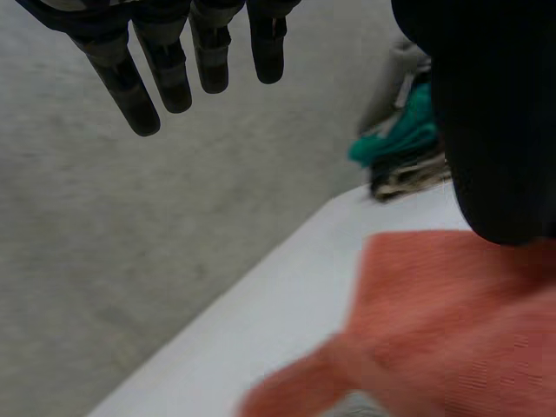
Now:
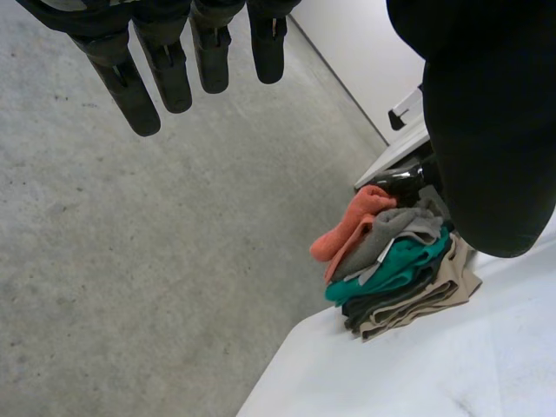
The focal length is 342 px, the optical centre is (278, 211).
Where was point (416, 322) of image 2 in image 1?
[437, 185]
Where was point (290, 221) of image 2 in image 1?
[346, 94]
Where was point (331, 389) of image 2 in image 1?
[336, 241]
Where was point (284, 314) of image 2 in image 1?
[322, 186]
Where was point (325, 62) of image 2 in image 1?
out of view
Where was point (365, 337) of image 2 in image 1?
[385, 201]
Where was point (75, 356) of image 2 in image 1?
[115, 188]
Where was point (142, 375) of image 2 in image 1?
[173, 214]
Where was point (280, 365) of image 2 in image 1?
[306, 227]
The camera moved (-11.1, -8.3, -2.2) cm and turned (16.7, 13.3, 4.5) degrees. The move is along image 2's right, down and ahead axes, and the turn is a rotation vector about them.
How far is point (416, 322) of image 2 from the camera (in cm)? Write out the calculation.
In image 1: (437, 185)
Lens distortion: small
Without the rotation = (437, 185) rotated by (-16.7, -13.3, -4.5) degrees = (351, 276)
Parallax in x = 351 − 416 = -65 px
Pixels from centre = 351 − 278 = 73 px
Depth = (focal length × move right − pixels from centre × move ahead) ÷ parallax = (342 × (-11.1) − 73 × (-2.2)) ÷ (-65) = (-3796.2 − (-160.6)) ÷ (-65) = -3635.6 ÷ (-65) = 55.9 cm
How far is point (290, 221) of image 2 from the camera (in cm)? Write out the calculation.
In image 1: (346, 94)
Lens distortion: small
Without the rotation = (346, 94) rotated by (-16.7, -13.3, -4.5) degrees = (259, 198)
Parallax in x = 259 − 290 = -31 px
Pixels from centre = 259 − 278 = -19 px
Depth = (focal length × move right − pixels from centre × move ahead) ÷ parallax = (342 × (-11.1) − (-19) × (-2.2)) ÷ (-31) = (-3796.2 − 41.8) ÷ (-31) = -3838 ÷ (-31) = 123.8 cm
